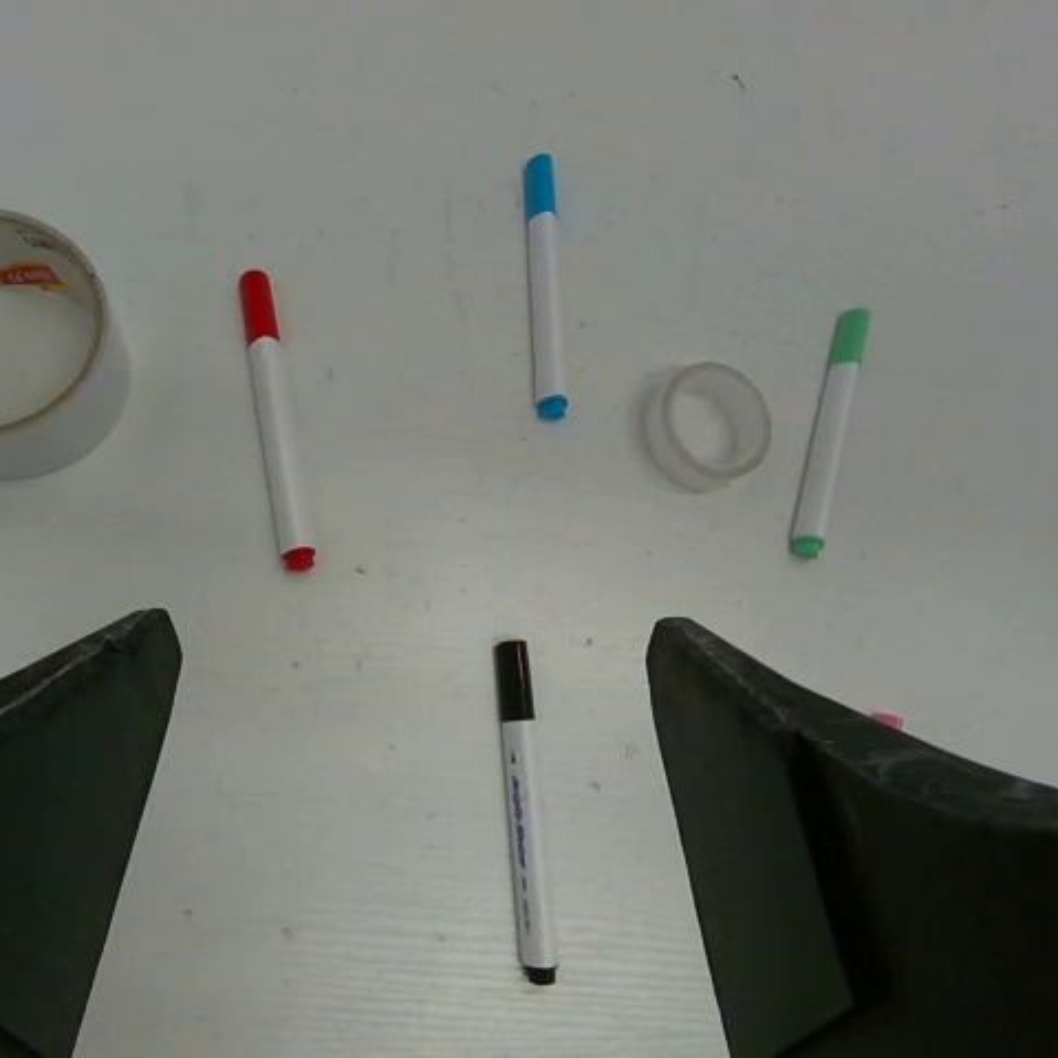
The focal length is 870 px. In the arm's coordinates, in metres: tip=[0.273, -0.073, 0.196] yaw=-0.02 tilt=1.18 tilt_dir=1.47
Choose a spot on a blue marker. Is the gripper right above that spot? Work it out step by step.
Blue marker: pixel (541, 230)
Going straight down, the gripper lands at: (325, 718)
Error right in the image ≈ 0.082 m
Error up in the image ≈ 0.208 m
Image right, in the arm's axes = (cos(yaw), sin(yaw)) = (cos(-0.02), sin(-0.02)) = (1.000, -0.020)
Image up, in the arm's axes = (-sin(yaw), cos(yaw)) = (0.020, 1.000)
Move = error right · image right + error up · image up = 0.082 · (1.000, -0.020) + 0.208 · (0.020, 1.000) = (0.086, 0.206) m
Target = tip + move = (0.273, -0.073) + (0.086, 0.206) = (0.359, 0.133) m
Length of the move = √(0.086² + 0.206²) = 0.223 m
Lined up (within 0.02 m)? 0.223 ≥ 0.02, so no
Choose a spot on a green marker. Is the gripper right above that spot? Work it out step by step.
Green marker: pixel (849, 336)
Going straight down, the gripper lands at: (325, 718)
Error right in the image ≈ 0.229 m
Error up in the image ≈ 0.175 m
Image right, in the arm's axes = (cos(yaw), sin(yaw)) = (cos(-0.02), sin(-0.02)) = (1.000, -0.020)
Image up, in the arm's axes = (-sin(yaw), cos(yaw)) = (0.020, 1.000)
Move = error right · image right + error up · image up = 0.229 · (1.000, -0.020) + 0.175 · (0.020, 1.000) = (0.233, 0.170) m
Target = tip + move = (0.273, -0.073) + (0.233, 0.170) = (0.506, 0.097) m
Length of the move = √(0.233² + 0.170²) = 0.288 m
Lined up (within 0.02 m)? 0.288 ≥ 0.02, so no
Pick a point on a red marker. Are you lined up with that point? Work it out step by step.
Red marker: pixel (258, 307)
Going straight down, the gripper lands at: (325, 718)
Error right in the image ≈ -0.034 m
Error up in the image ≈ 0.158 m
Image right, in the arm's axes = (cos(yaw), sin(yaw)) = (cos(-0.02), sin(-0.02)) = (1.000, -0.020)
Image up, in the arm's axes = (-sin(yaw), cos(yaw)) = (0.020, 1.000)
Move = error right · image right + error up · image up = -0.034 · (1.000, -0.020) + 0.158 · (0.020, 1.000) = (-0.031, 0.159) m
Target = tip + move = (0.273, -0.073) + (-0.031, 0.159) = (0.242, 0.086) m
Length of the move = √((-0.031)² + 0.159²) = 0.162 m
Lined up (within 0.02 m)? 0.162 ≥ 0.02, so no
